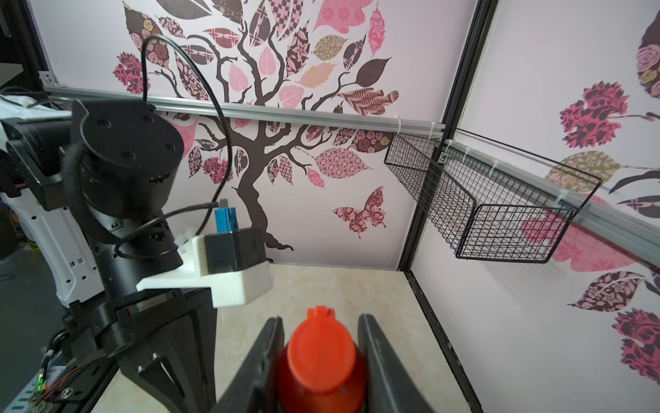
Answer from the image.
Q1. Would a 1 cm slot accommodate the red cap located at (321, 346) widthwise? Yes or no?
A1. no

